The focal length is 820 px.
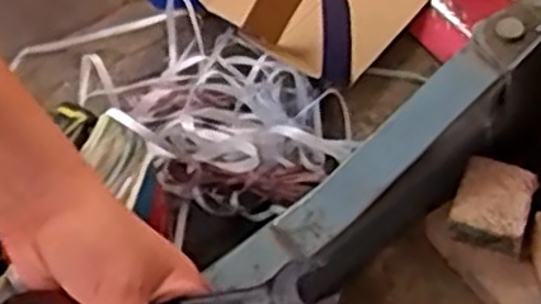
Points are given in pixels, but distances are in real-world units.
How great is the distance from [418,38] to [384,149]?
41.7 cm

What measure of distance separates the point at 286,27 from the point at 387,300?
0.50 meters

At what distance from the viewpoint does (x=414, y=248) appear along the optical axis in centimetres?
129.4

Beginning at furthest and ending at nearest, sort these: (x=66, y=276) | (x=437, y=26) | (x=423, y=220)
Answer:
(x=437, y=26) → (x=423, y=220) → (x=66, y=276)

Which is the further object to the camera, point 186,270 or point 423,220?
point 423,220

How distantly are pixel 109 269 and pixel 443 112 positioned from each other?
0.83 metres

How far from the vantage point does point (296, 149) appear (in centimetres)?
132.1

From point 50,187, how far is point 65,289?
0.05 metres

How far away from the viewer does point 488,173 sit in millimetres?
1195

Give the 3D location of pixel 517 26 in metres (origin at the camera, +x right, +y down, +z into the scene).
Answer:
(0.365, -0.185, 1.175)

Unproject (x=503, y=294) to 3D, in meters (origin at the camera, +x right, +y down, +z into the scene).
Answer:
(0.328, 0.202, 1.147)

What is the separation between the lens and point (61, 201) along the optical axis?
43.6cm

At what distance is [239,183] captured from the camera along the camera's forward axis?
4.286 ft

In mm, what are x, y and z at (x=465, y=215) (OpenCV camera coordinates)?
(280, 93, 1171)

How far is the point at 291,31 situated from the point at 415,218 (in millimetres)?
394

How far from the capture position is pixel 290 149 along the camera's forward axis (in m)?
1.33

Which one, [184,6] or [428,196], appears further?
[184,6]

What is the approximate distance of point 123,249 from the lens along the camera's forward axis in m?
0.43

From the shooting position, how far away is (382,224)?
131.6 cm

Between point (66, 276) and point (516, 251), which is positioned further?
point (516, 251)

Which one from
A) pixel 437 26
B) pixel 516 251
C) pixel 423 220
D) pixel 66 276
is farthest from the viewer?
pixel 437 26

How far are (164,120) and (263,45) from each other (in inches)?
8.59

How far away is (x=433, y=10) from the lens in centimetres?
152.9
